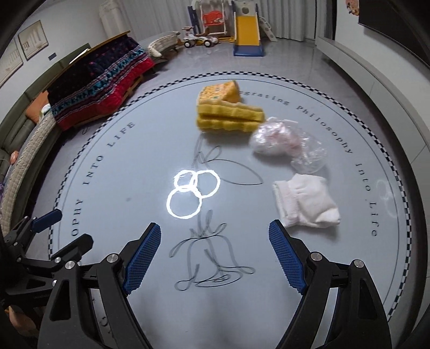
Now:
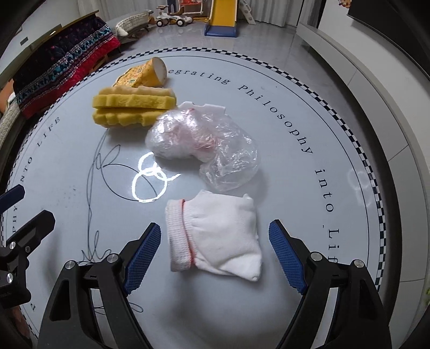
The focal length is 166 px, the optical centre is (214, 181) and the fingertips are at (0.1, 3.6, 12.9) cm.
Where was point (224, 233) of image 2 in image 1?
[318, 195]
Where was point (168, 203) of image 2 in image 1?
[276, 183]
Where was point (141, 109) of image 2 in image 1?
[242, 119]
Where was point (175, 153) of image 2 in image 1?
[274, 151]
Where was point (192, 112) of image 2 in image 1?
[283, 124]
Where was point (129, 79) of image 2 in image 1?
[212, 96]
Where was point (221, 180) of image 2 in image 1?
[309, 165]
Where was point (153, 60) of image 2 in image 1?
[234, 82]
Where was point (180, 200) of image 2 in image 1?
[283, 180]
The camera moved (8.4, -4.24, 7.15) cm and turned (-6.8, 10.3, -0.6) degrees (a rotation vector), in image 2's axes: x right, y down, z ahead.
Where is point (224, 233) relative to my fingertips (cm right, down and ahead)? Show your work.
Same point in image 1: (318, 195)
Lens distortion: large, but it has little effect on this depth
Without the rotation = (318, 195) rotated by (6.8, -10.3, 0.6) degrees = (280, 176)
Disparity in y = 176 - 233 = -57 px
Pixels from centre = 176 - 181 = -5 px
Depth = (focal length * move down - pixels from centre * move ahead) / disparity = (166 * (-4.24) - (-5) * 7.15) / (-57) = (-703.84 - (-35.75)) / (-57) = -668.09 / (-57) = 11.7 cm
Right of the camera = (x - centre x) * depth / focal length = (224 - 214) * 11.7 / 166 = 0.7 cm
Down from the camera = (y - centre y) * depth / focal length = (233 - 181) * 11.7 / 166 = 3.7 cm
Offset = (right, down, depth) - fingertips = (0.7, 3.7, 11.7) - (0.1, 3.6, 12.9) = (0.6, 0.1, -1.2) cm
If I closed now, would that point be between the fingertips? yes
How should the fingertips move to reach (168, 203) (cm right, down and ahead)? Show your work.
Same point in image 1: (276, 183)
Lens distortion: too large to triangulate
Depth by eye: about 14.3 cm
Right of the camera: about -4.1 cm
Down from the camera: about 2.0 cm
Offset = (right, down, depth) - fingertips = (-4.1, 2.0, 14.3) - (0.1, 3.6, 12.9) = (-4.2, -1.6, 1.4) cm
If I closed now, would that point be between the fingertips? no
